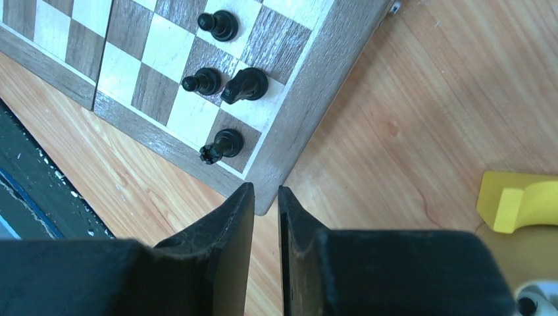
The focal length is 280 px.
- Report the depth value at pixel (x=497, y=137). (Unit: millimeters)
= 151
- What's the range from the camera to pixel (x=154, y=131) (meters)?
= 0.187
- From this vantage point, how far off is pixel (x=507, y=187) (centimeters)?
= 13.7
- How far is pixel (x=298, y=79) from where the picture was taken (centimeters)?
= 14.9
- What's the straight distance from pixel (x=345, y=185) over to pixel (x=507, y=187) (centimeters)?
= 8.4
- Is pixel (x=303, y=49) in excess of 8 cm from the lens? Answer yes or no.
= Yes.
